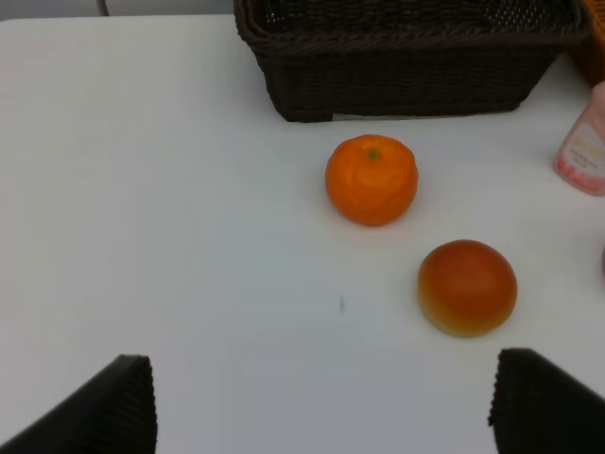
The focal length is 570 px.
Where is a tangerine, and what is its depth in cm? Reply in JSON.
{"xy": [371, 179], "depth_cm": 41.2}
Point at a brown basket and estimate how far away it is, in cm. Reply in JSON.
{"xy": [406, 57], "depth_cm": 44.3}
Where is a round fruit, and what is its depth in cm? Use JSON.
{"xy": [468, 287], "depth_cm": 35.6}
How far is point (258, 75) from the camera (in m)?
0.54
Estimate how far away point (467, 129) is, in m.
0.50
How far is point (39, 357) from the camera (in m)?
0.37
